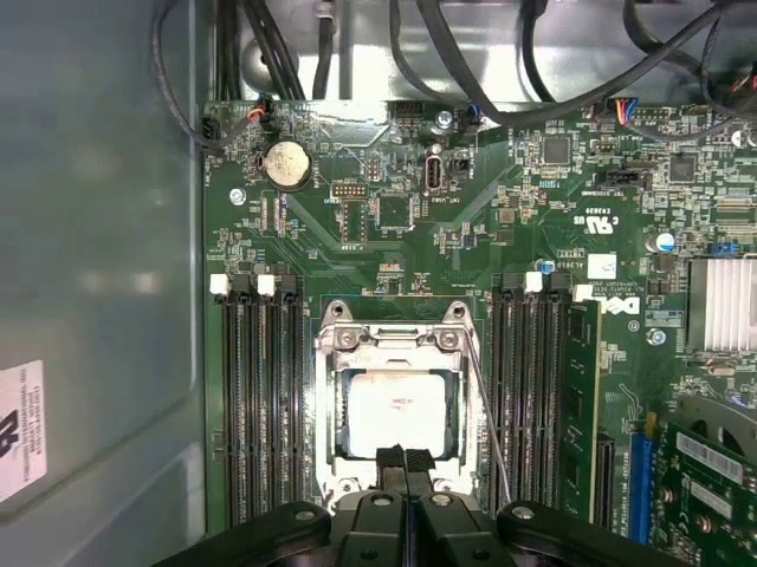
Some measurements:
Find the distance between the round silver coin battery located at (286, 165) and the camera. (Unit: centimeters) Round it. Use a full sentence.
From the viewpoint of this photo, the round silver coin battery located at (286, 165) is 21 cm away.
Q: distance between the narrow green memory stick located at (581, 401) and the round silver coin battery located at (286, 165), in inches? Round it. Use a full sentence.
distance from the narrow green memory stick located at (581, 401) to the round silver coin battery located at (286, 165) is roughly 7 in
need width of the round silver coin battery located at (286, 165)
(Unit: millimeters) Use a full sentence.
The true width of the round silver coin battery located at (286, 165) is 20 mm.
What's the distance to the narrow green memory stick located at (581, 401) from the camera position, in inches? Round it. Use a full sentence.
The narrow green memory stick located at (581, 401) appears at a camera distance of 8 in.
